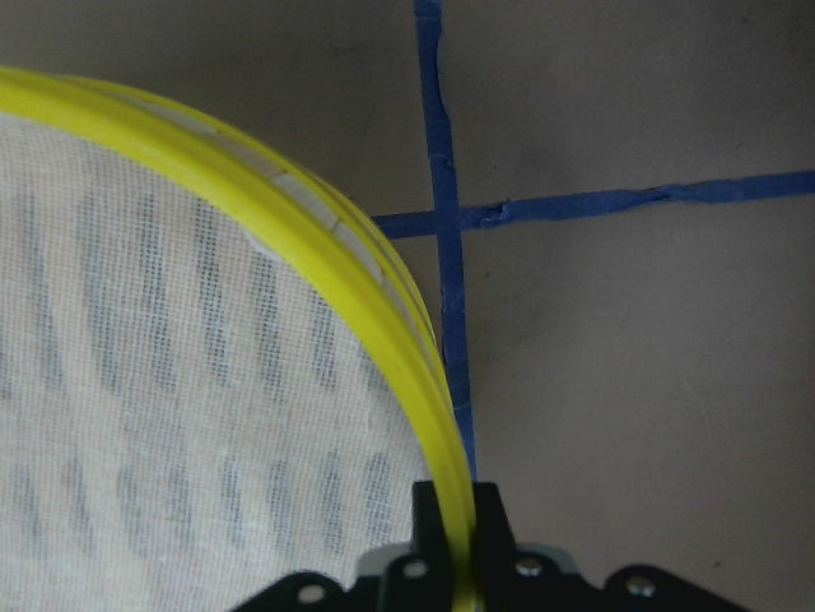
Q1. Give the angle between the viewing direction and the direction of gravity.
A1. around 16°

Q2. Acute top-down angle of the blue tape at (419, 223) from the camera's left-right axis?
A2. around 0°

